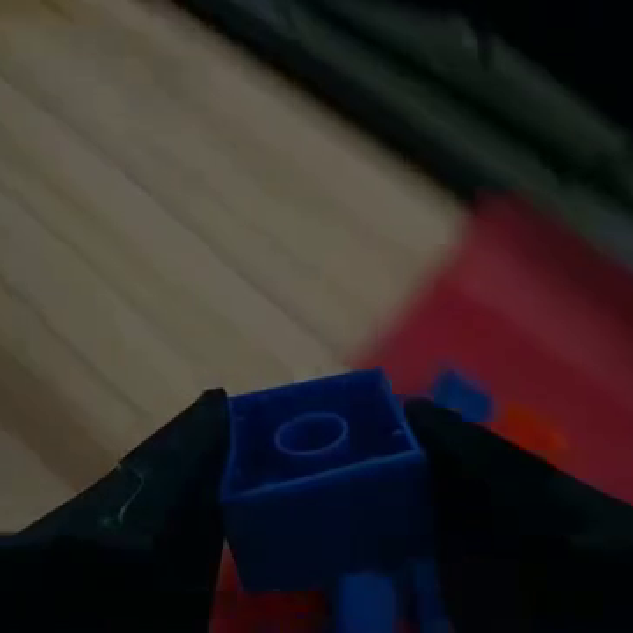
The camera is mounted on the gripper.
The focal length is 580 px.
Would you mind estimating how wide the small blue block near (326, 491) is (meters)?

0.030 meters

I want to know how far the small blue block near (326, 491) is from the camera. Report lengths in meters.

0.084 meters

